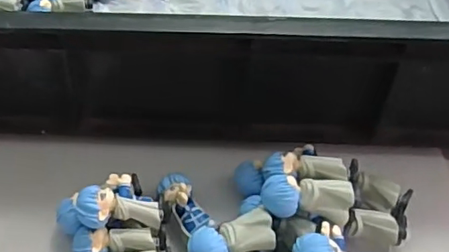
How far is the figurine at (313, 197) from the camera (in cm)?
34.4
